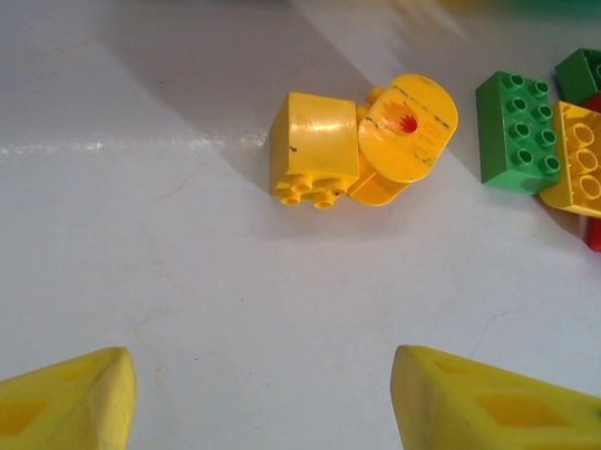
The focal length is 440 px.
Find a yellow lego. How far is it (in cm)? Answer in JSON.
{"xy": [583, 191], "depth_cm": 22.2}
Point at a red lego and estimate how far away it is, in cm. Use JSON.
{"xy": [595, 243], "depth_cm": 23.4}
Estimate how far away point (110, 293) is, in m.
0.177
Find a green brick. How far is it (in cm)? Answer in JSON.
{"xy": [516, 137], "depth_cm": 22.6}
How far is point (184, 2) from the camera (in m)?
0.237
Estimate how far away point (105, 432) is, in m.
0.079
